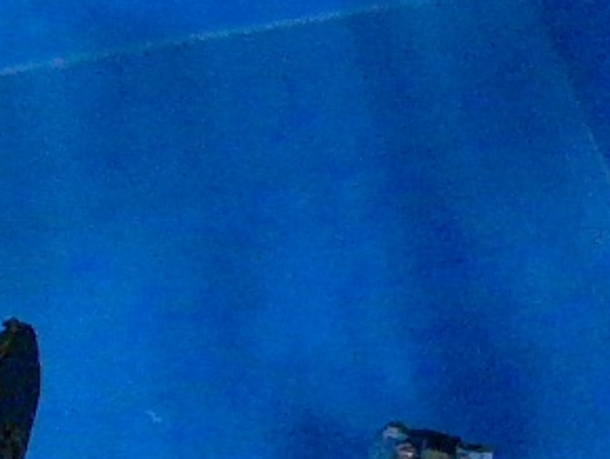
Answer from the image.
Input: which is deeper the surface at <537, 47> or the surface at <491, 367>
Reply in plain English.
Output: Measured from the camera, the farther of the surface at <537, 47> and the surface at <491, 367> is the surface at <537, 47>.
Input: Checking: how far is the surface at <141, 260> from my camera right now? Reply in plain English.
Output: The range from the camera to the surface at <141, 260> is 30.0cm.
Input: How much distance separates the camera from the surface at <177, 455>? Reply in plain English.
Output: The depth of the surface at <177, 455> is 27.0cm.
